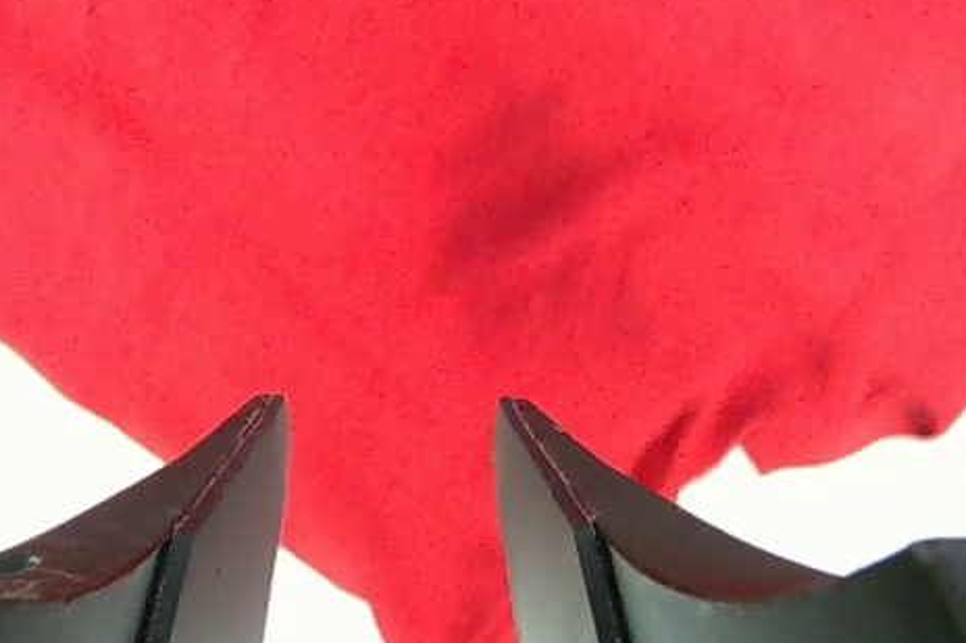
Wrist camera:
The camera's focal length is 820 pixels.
- lateral correction for the red cloth at pixel 638,115: Right by 0.06 metres
- forward distance from the gripper tips along the gripper's pointing direction to the red cloth at pixel 638,115: 0.09 metres
